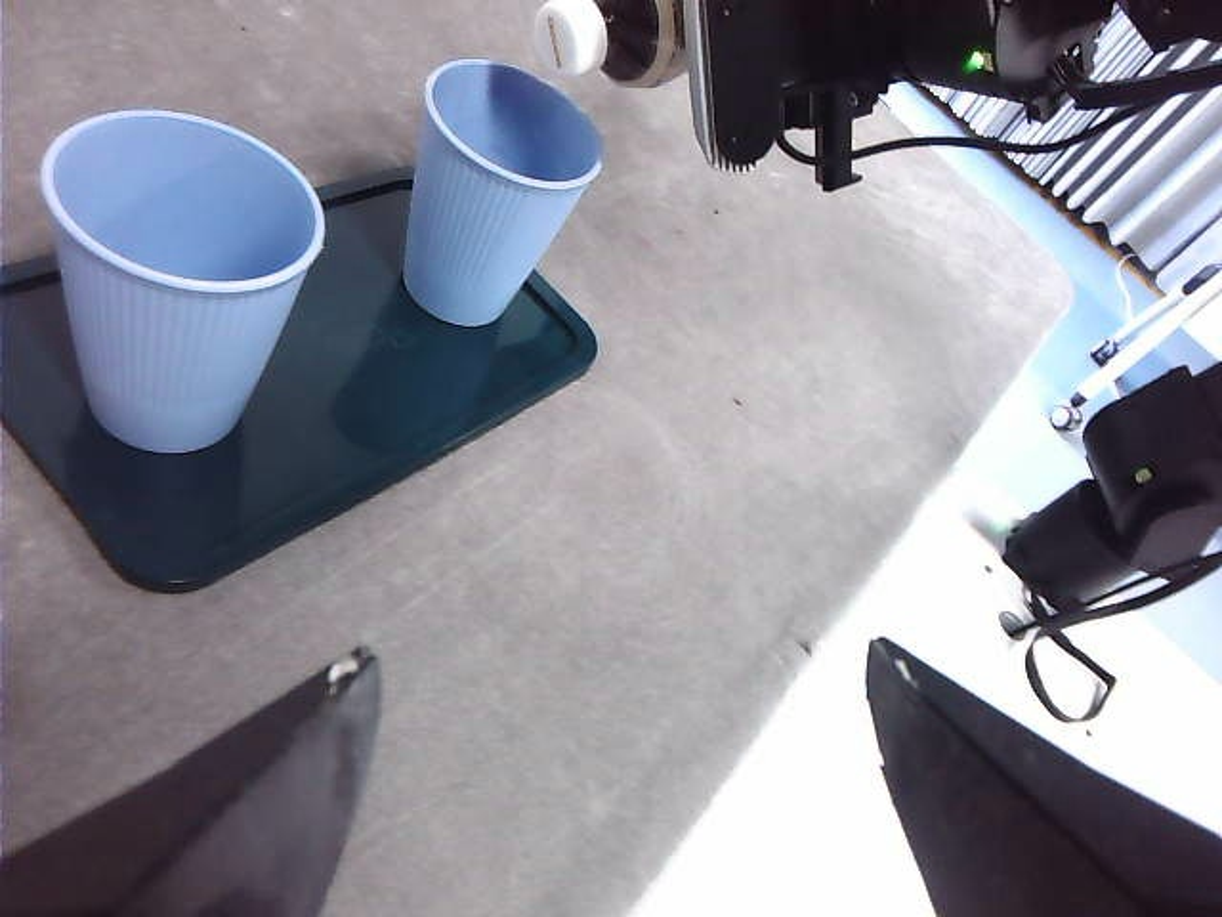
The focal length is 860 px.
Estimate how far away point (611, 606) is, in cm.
40.5
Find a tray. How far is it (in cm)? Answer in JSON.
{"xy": [375, 386], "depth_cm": 41.2}
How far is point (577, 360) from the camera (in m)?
0.48
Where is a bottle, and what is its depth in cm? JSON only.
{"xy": [631, 39], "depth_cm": 39.5}
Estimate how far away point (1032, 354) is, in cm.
74.7
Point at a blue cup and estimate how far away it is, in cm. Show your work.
Position in the image: (499, 199)
Opposite edges: (487, 321), (521, 71)
Size in the image = sqrt((521 - 487)^2 + (321 - 71)^2) = 252 px
True size: about 12.3 cm
Distance = focal length * true size / size in the image = 860 * 12.3 / 252 = 42.0 cm
